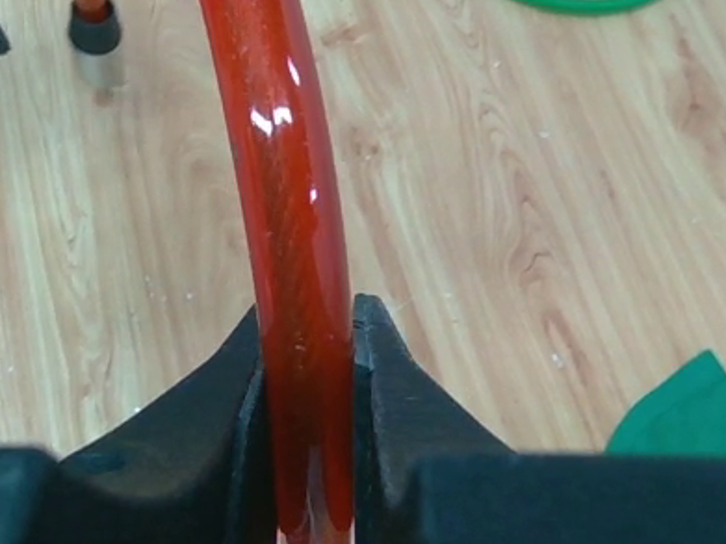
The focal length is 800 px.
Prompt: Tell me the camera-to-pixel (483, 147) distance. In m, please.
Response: about 0.554 m

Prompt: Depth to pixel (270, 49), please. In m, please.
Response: about 0.098 m

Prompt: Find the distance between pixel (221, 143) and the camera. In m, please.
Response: about 0.505 m

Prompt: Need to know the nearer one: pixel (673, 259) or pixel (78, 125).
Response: pixel (78, 125)

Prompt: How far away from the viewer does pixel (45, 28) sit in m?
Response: about 0.503 m

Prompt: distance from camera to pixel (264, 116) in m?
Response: about 0.099 m

